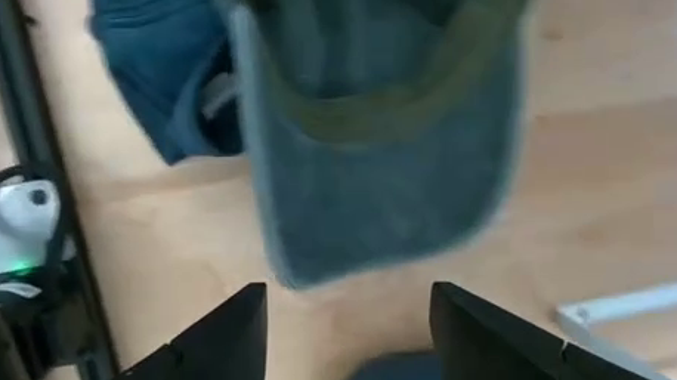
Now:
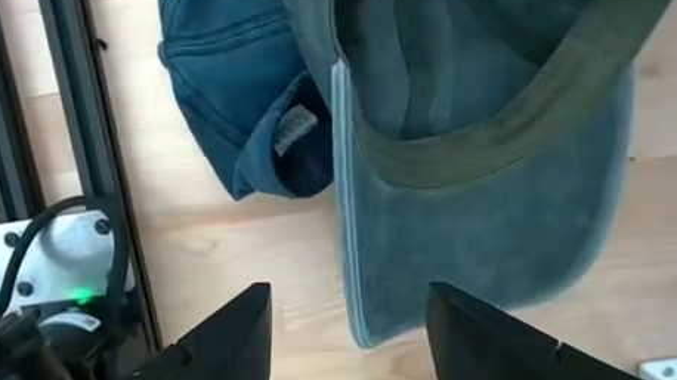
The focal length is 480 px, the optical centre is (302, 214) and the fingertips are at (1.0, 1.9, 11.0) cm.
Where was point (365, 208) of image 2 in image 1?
[287, 163]
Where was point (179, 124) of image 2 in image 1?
[112, 96]
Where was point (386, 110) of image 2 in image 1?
[303, 71]
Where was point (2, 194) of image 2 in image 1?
out of view
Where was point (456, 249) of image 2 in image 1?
[377, 198]
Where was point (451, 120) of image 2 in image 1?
[366, 78]
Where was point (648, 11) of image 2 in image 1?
out of view
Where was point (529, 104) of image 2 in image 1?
[437, 62]
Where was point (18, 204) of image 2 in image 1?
out of view
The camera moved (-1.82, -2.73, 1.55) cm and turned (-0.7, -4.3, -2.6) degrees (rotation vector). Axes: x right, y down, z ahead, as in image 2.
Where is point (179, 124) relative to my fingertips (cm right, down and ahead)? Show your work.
Same point in image 1: (112, 96)
Lens distortion: small
Without the rotation = (112, 96) rotated by (0.7, 4.3, 2.6) degrees = (157, 85)
Shift in y = 85 − 124 = -39 px
Pixels from centre = 85 − 214 = -129 px
Depth = (focal length × move down − pixels from centre × move ahead) / shift = (480 × (-2.73) − (-129) × 1.55) / (-39) = (-1310.4 − (-199.95)) / (-39) = -1110.45 / (-39) = 28.5 cm
Right of the camera = (x − centre x) × depth / focal length = (179 − 302) × 28.5 / 480 = -7.3 cm
Down from the camera = (y − centre y) × depth / focal length = (124 − 214) × 28.5 / 480 = -5.3 cm
Offset = (right, down, depth) − fingertips = (-7.3, -5.3, 28.5) − (1.0, 1.9, 11.0) = (-8.3, -7.2, 17.5) cm
Is that point where the fingertips would close? no
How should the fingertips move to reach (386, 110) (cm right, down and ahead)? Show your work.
Same point in image 1: (303, 71)
Lens distortion: small
Without the rotation = (303, 71) rotated by (0.7, 4.3, 2.6) degrees = (346, 65)
Shift in y = 65 − 110 = -45 px
Pixels from centre = 65 − 214 = -149 px
Depth = (focal length × move down − pixels from centre × move ahead) / shift = (480 × (-2.73) − (-149) × 1.55) / (-45) = (-1310.4 − (-230.95)) / (-45) = -1079.45 / (-45) = 24.0 cm
Right of the camera = (x − centre x) × depth / focal length = (386 − 302) × 24.0 / 480 = 4.2 cm
Down from the camera = (y − centre y) × depth / focal length = (110 − 214) × 24.0 / 480 = -5.2 cm
Offset = (right, down, depth) − fingertips = (4.2, -5.2, 24.0) − (1.0, 1.9, 11.0) = (3.2, -7.1, 13.0) cm
Is that point where the fingertips would close? no
